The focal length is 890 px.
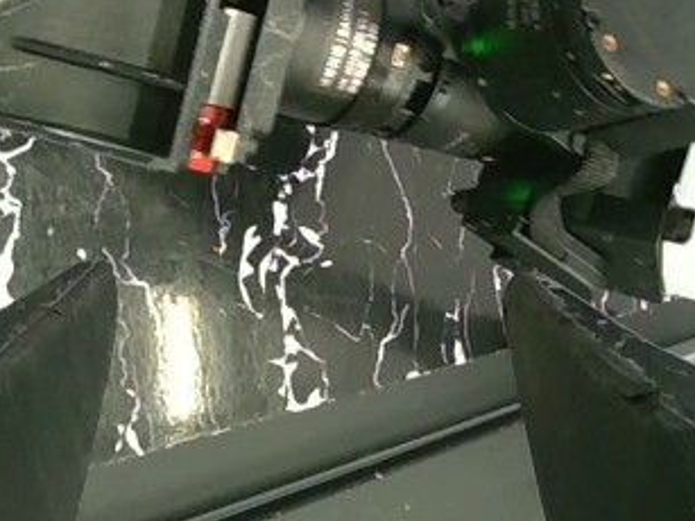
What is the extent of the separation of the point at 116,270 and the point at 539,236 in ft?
0.52

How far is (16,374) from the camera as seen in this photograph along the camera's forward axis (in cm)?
9.8

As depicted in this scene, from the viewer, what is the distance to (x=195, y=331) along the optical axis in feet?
1.19

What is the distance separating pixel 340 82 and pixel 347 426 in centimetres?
21.0

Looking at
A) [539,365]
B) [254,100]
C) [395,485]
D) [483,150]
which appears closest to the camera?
[539,365]

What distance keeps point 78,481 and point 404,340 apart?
0.33 meters

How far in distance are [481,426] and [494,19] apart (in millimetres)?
292

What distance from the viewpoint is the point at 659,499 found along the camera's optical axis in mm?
89

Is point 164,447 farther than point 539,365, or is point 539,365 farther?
point 164,447

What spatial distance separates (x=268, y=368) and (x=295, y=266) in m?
0.05

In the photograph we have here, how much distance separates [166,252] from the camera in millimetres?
350

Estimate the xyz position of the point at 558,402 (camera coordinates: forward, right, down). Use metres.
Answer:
(0.122, 0.028, 0.019)

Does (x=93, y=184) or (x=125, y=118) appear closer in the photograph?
(x=125, y=118)

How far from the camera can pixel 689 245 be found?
30.4 cm

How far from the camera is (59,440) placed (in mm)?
117

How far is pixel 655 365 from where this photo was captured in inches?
4.00

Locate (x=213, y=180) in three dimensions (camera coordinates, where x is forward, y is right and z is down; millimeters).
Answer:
(361, -55, -33)

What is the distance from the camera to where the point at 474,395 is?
495 mm

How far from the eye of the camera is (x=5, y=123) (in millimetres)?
238

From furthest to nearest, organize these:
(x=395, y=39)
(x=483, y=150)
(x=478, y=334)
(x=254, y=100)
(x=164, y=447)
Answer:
1. (x=478, y=334)
2. (x=164, y=447)
3. (x=483, y=150)
4. (x=395, y=39)
5. (x=254, y=100)

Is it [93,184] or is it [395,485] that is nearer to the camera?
[93,184]

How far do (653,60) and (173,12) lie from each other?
133 mm

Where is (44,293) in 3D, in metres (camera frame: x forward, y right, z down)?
(0.122, -0.042, 0.004)
